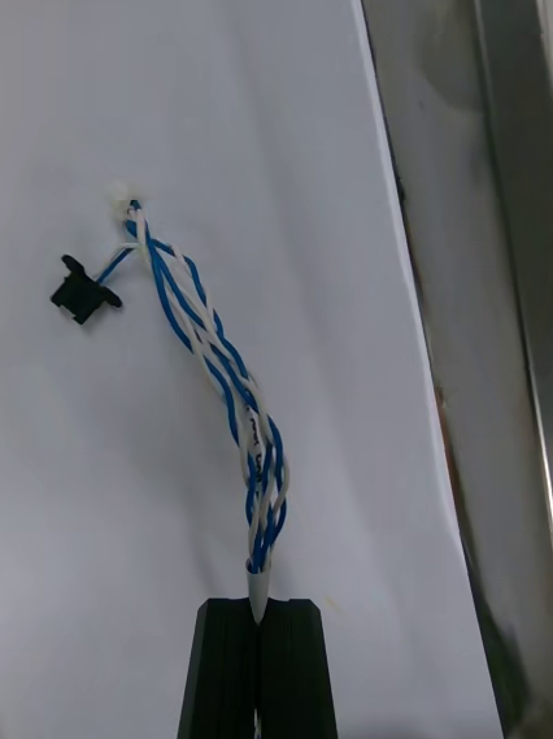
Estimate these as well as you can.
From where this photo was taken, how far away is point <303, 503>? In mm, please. Around 133 millimeters.
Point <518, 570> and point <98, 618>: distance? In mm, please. Roughly 110 millimeters.
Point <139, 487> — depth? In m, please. 0.128 meters from the camera.
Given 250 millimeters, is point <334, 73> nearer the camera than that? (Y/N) Y
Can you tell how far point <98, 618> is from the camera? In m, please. About 0.138 meters from the camera.
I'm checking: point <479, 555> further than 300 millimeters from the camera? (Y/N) N
